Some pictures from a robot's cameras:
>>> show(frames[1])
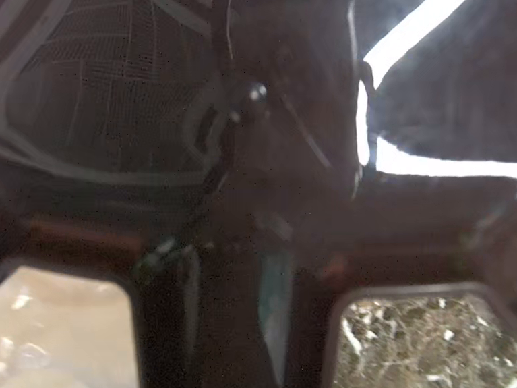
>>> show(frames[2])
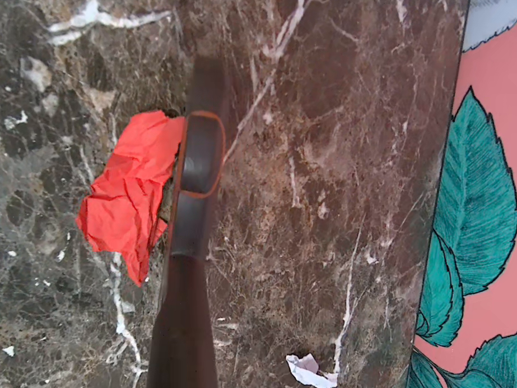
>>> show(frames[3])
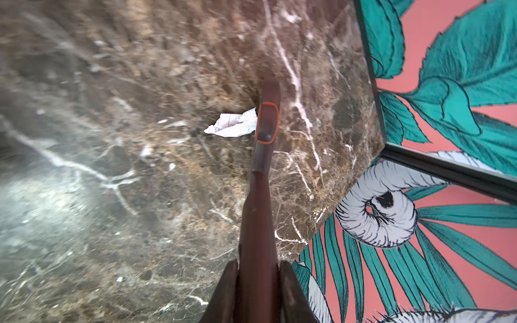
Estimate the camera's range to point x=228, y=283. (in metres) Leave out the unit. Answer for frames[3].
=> 0.08
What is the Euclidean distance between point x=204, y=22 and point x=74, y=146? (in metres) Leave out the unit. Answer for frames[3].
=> 0.17
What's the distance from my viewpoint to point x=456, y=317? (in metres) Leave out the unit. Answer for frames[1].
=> 0.31
